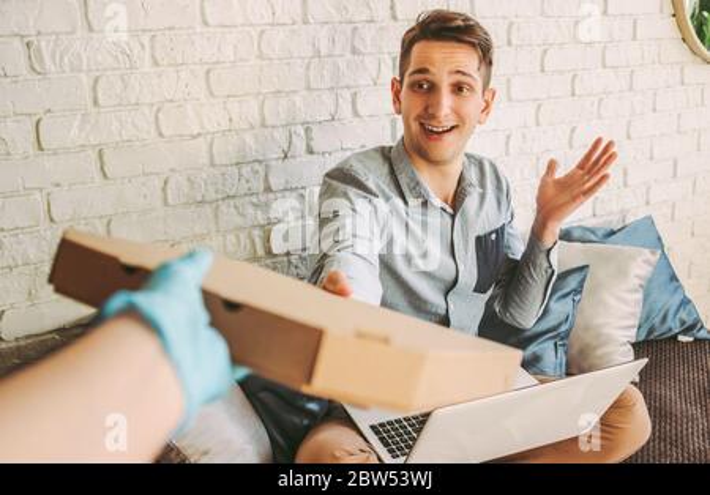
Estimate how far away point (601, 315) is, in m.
1.887
